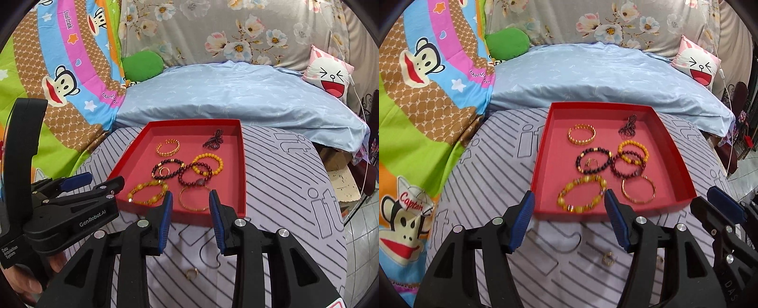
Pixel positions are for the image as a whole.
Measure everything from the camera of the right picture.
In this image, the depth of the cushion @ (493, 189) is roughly 23 cm.
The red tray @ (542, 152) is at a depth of 24 cm.
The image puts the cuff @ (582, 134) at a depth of 31 cm.
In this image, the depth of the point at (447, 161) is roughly 28 cm.
